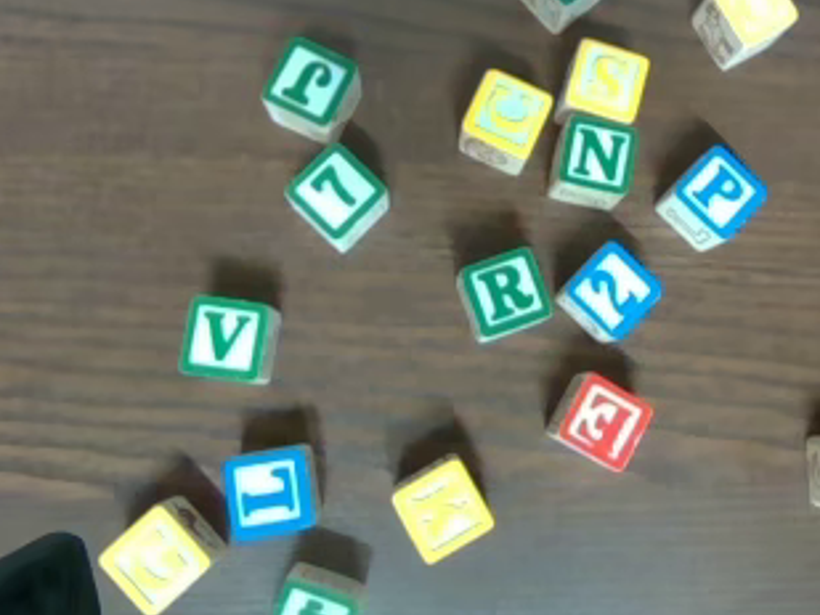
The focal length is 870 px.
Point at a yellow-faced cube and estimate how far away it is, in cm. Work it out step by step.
Pixel: (505, 120)
Edge pixels: (483, 162), (522, 84)
Size in the image = √((522 − 483)² + (162 − 84)²) = 87 px
True size ≈ 3.6 cm
Distance = focal length × true size ÷ size in the image = 870 × 3.6 ÷ 87 = 36.0 cm
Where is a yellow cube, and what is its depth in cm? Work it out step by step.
Pixel: (439, 504)
Edge pixels: (421, 472), (463, 546)
Size in the image = √((463 − 421)² + (546 − 472)²) = 85 px
True size ≈ 3.2 cm
Distance = focal length × true size ÷ size in the image = 870 × 3.2 ÷ 85 = 32.8 cm
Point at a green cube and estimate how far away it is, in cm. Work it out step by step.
Pixel: (311, 99)
Edge pixels: (274, 74), (355, 109)
Size in the image = √((355 − 274)² + (109 − 74)²) = 88 px
True size ≈ 3.4 cm
Distance = focal length × true size ÷ size in the image = 870 × 3.4 ÷ 88 = 33.6 cm
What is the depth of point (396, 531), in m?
0.36
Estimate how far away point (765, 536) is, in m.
0.37
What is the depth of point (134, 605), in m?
0.34
